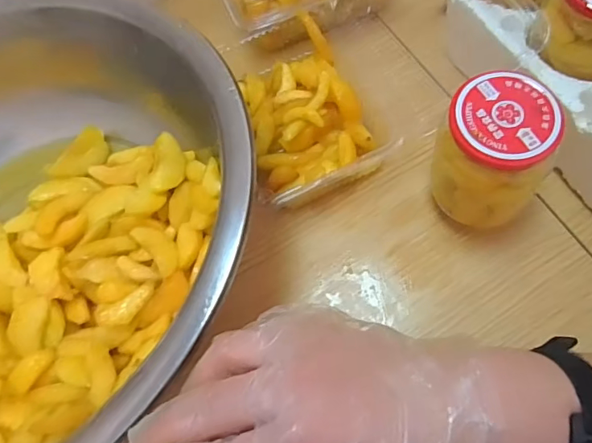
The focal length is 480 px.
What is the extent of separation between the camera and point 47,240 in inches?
16.14

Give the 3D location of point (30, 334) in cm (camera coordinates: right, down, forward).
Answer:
(-18.2, 7.7, 37.1)

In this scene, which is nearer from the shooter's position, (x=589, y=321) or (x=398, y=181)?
(x=589, y=321)

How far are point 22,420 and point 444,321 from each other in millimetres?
298

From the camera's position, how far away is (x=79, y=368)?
35.6cm

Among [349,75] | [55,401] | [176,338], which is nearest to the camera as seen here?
[176,338]

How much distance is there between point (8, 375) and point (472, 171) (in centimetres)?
34.9

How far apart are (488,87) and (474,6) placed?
0.395ft

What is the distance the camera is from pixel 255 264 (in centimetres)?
40.2

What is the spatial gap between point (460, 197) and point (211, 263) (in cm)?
17.7

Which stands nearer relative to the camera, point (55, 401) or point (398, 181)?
point (55, 401)

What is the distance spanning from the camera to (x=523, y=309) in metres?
0.349

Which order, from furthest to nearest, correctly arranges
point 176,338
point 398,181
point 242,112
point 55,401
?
point 398,181 → point 55,401 → point 242,112 → point 176,338

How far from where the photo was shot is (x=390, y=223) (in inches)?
15.56

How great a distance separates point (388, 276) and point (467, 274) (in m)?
0.063

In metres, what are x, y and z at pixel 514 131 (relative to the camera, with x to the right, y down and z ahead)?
(0.137, -0.056, 0.279)

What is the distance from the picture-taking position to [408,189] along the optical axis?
0.401 metres

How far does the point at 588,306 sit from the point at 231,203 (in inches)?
10.81

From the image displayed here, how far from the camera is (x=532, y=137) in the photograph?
27.5cm

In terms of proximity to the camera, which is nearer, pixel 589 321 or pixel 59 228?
pixel 589 321

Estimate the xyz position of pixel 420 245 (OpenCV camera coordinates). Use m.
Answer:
(0.104, 0.020, 0.385)

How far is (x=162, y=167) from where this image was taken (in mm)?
405

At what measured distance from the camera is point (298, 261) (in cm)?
40.0
